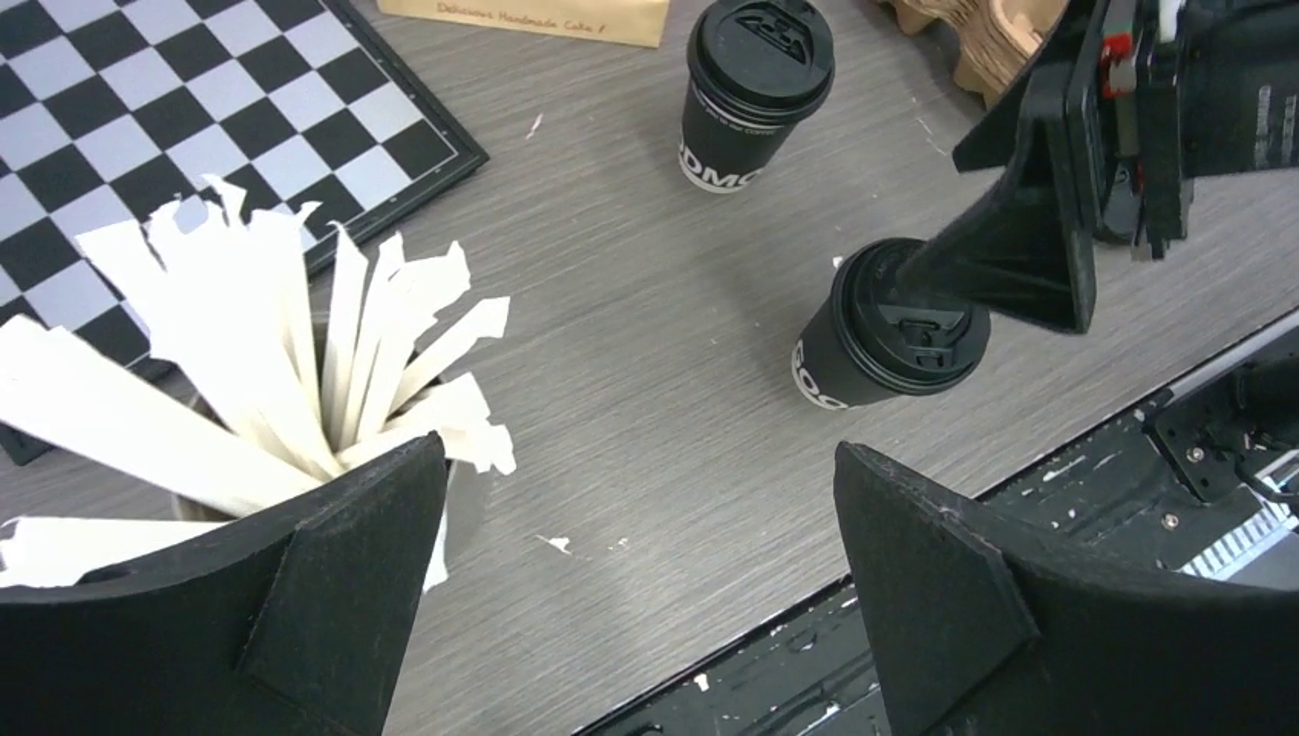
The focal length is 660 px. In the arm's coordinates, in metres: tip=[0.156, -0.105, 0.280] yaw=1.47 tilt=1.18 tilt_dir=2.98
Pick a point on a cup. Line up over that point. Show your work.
Cup: pixel (760, 52)
Where the gripper would land: (576, 534)
Offset right in the image ~ 0.090 m
Offset up in the image ~ 0.263 m
Image right, in the arm's axes = (cos(yaw), sin(yaw)) = (cos(1.47), sin(1.47)) = (0.101, 0.995)
Image up, in the arm's axes = (-sin(yaw), cos(yaw)) = (-0.995, 0.101)
Move = offset right * image right + offset up * image up = 0.090 * (0.101, 0.995) + 0.263 * (-0.995, 0.101) = (-0.253, 0.116) m
Goal = tip + move = (0.156, -0.105) + (-0.253, 0.116) = (-0.097, 0.011) m
Distance to move = sqrt((-0.253)**2 + 0.116**2) = 0.278 m
Lined up before moving (within 0.02 m)? 0.278 >= 0.02, so no
